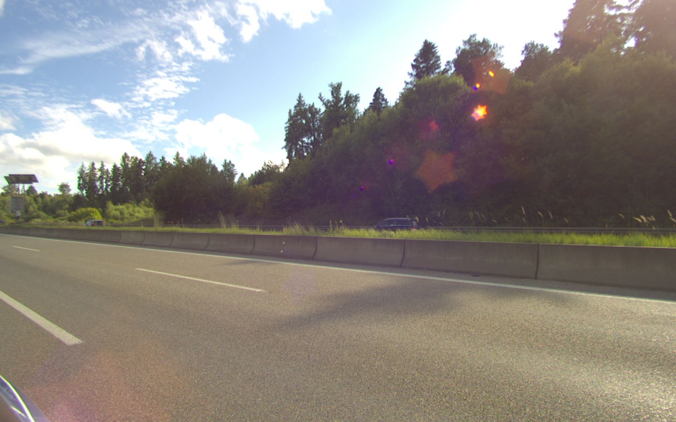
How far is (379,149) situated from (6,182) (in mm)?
48382

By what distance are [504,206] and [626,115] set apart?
10918mm

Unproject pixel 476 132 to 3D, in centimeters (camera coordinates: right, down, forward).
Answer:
(1144, -637, 3221)

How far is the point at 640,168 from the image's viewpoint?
26.0 meters

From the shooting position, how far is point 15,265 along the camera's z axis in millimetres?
13347

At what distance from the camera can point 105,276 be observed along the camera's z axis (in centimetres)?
1003

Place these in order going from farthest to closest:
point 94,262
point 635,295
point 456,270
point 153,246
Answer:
1. point 153,246
2. point 94,262
3. point 456,270
4. point 635,295

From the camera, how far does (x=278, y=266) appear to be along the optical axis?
11760 millimetres

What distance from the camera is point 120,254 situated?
17.1 meters

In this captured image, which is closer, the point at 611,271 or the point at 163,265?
the point at 611,271

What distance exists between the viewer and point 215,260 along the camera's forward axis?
14013 millimetres

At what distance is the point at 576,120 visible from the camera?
26129mm

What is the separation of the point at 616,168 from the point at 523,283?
73.2 ft

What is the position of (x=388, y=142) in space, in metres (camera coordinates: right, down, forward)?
(4.60, -6.15, 35.43)

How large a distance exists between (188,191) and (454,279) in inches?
2215

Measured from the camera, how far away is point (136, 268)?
38.7ft

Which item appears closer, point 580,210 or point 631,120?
point 631,120

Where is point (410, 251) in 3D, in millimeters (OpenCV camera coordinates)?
(2087, 1139, 11080)

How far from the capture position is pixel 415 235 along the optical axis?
11605 millimetres

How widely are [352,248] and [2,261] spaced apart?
45.2 ft

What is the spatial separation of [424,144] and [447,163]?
320cm

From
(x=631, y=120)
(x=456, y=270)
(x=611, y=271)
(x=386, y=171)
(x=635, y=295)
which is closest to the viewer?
(x=635, y=295)

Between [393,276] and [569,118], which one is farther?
[569,118]
